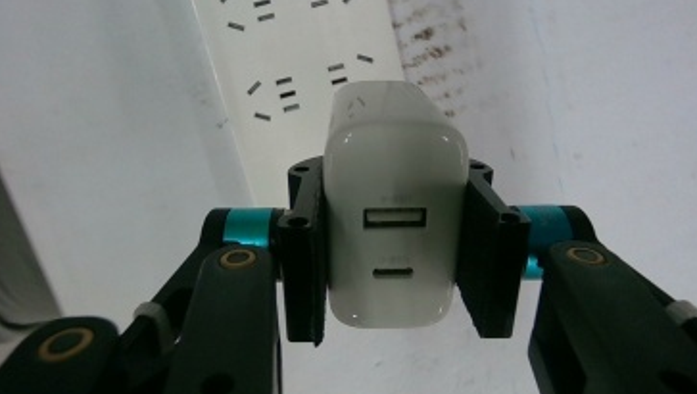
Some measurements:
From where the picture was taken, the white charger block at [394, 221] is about 94 mm away.
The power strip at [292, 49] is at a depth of 194 mm.
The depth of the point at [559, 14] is 227 mm.
